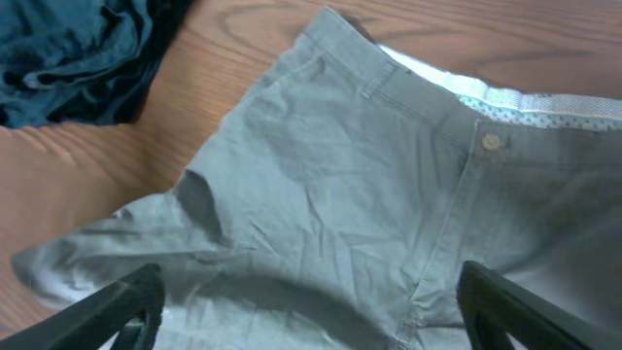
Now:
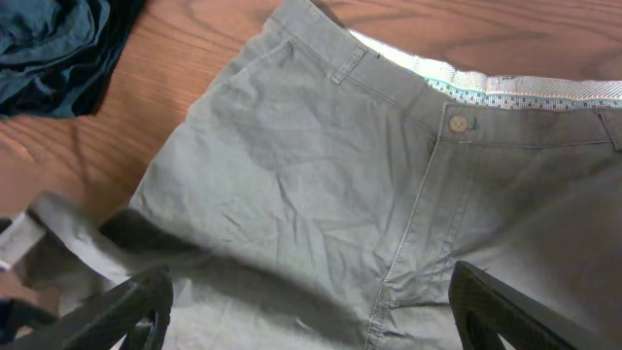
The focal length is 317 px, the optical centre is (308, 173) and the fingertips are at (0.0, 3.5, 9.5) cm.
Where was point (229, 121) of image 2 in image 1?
[261, 132]
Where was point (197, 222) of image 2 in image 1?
[224, 228]
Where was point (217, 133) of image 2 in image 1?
[248, 144]
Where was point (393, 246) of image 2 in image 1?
[421, 264]
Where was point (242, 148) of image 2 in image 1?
[272, 159]
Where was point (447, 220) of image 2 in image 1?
[478, 240]
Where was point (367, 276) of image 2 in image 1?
[394, 293]
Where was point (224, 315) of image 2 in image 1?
[252, 332]
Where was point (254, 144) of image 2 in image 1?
[284, 156]
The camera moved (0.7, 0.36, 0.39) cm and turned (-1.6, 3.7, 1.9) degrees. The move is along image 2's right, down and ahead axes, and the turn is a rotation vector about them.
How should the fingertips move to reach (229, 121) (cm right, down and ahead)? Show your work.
In image 1: (261, 132)
Lens distortion: small
With the camera's turn undone = (261, 132) rotated by (1.6, -3.7, -1.9) degrees = (238, 124)
Shift in x = 238 − 229 = 9 px, too small to triangulate
Estimated depth ≈ 32.4 cm
Right of the camera = (x − centre x) × depth ÷ focal length = (229 − 308) × 32.4 ÷ 317 = -8.1 cm
Down from the camera = (y − centre y) × depth ÷ focal length = (121 − 173) × 32.4 ÷ 317 = -5.3 cm
Offset = (right, down, depth) − fingertips = (-8.1, -5.3, 32.4) − (0.0, 3.5, 9.5) = (-8.1, -8.8, 22.9) cm
Is that point where the fingertips would close? no
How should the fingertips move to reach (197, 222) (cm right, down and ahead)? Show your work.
In image 1: (224, 228)
Lens distortion: small
With the camera's turn undone = (224, 228) rotated by (1.6, -3.7, -1.9) degrees = (204, 223)
Shift in x = 204 − 197 = 7 px, too small to triangulate
Estimated depth ≈ 30.4 cm
Right of the camera = (x − centre x) × depth ÷ focal length = (197 − 308) × 30.4 ÷ 317 = -10.6 cm
Down from the camera = (y − centre y) × depth ÷ focal length = (222 − 173) × 30.4 ÷ 317 = 4.7 cm
Offset = (right, down, depth) − fingertips = (-10.6, 4.7, 30.4) − (0.0, 3.5, 9.5) = (-10.6, 1.2, 20.9) cm
Is that point where the fingertips would close? no
